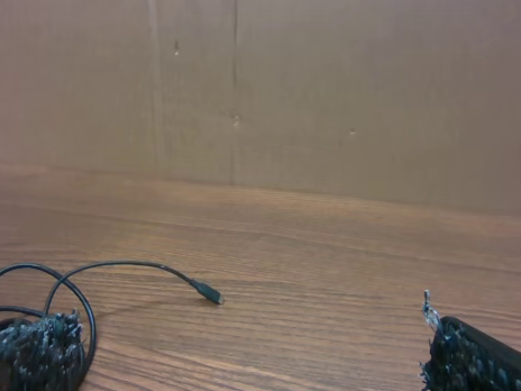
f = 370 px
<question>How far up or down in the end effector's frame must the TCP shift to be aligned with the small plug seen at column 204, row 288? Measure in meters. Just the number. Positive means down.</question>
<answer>0.173</answer>
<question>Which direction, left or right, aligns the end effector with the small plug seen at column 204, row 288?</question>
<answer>left</answer>
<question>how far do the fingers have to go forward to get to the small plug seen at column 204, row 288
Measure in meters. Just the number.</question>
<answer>0.239</answer>
